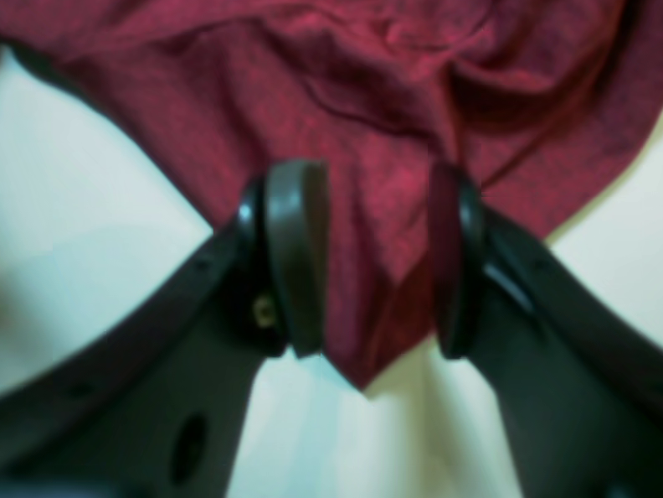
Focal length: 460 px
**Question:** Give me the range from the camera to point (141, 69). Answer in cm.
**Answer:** 14.1 cm

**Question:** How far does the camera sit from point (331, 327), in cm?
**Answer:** 14.6 cm

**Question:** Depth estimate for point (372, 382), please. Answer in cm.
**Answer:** 15.4 cm

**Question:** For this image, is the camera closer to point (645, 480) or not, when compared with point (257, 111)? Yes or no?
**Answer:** yes

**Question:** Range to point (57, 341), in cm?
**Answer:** 15.7 cm

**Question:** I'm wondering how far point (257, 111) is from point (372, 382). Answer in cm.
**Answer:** 9.4 cm

